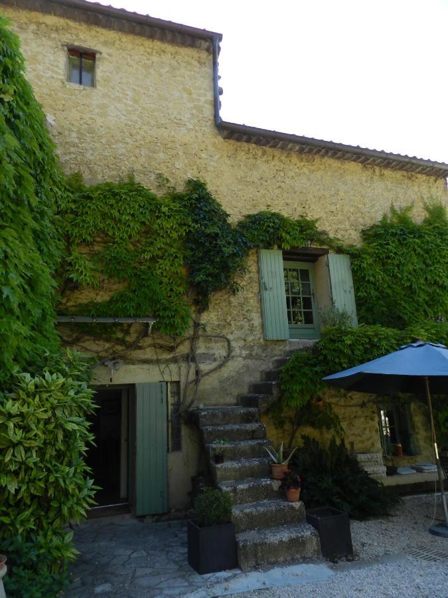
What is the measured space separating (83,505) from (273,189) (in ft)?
19.5

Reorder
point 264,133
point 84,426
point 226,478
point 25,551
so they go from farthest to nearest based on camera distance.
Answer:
1. point 264,133
2. point 226,478
3. point 84,426
4. point 25,551

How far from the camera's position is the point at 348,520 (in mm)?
4090

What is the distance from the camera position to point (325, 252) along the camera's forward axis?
746 centimetres

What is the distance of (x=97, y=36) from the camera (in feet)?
22.4

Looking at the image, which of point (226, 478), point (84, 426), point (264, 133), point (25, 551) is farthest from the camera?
point (264, 133)

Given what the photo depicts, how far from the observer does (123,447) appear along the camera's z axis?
6.98 m

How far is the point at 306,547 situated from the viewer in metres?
3.88

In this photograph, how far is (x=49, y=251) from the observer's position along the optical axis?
4.71m

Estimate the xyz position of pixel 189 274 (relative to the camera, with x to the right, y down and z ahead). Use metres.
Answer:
(-0.55, -0.39, 6.29)

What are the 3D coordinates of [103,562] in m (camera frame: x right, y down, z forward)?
(-1.22, 2.67, 3.99)

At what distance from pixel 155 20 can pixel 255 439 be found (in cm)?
715

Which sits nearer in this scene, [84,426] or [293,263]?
[84,426]

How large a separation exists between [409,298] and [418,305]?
0.70ft

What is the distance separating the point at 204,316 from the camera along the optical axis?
6.38 m

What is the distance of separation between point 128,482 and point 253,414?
276cm

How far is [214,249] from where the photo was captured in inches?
246

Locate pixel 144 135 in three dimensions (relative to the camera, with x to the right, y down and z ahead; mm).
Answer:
(-1373, -2809, 6777)

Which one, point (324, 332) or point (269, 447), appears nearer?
point (269, 447)

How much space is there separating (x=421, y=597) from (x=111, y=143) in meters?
6.93

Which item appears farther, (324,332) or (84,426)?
(324,332)

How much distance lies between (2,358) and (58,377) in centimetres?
53

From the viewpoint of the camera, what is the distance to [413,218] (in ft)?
27.5
